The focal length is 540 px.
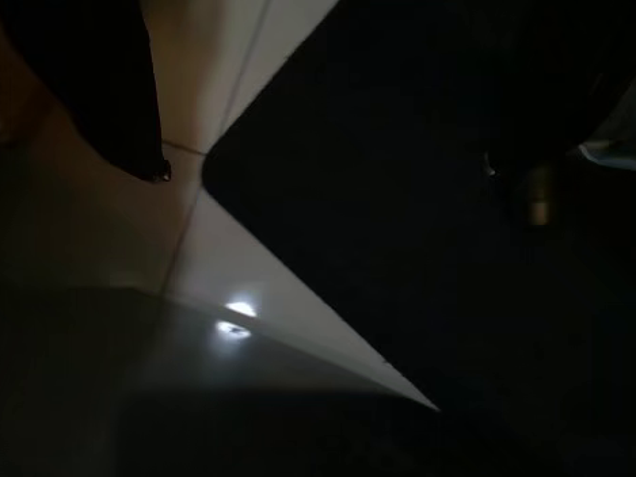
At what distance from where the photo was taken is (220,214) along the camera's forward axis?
0.724 meters

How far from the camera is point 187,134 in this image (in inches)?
29.33

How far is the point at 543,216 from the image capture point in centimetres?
62.2

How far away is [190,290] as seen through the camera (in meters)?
0.729

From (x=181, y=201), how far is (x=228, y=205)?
3.06 inches

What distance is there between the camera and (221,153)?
28.63 inches

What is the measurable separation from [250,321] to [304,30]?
391 mm

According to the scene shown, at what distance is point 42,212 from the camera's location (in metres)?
0.786

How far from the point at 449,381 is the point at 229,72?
491 mm

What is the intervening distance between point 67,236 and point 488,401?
2.019 feet

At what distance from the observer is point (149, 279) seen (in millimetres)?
740

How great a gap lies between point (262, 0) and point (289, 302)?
1.353 feet

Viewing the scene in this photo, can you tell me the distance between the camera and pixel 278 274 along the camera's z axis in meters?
0.702

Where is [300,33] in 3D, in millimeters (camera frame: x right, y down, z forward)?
(-24, -272, 710)

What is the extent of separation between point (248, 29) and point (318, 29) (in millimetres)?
98

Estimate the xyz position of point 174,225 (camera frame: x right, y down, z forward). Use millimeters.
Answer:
(-201, -18, 744)

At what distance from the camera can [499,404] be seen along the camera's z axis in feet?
2.061

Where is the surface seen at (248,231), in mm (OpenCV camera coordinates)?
(-92, -10, 713)
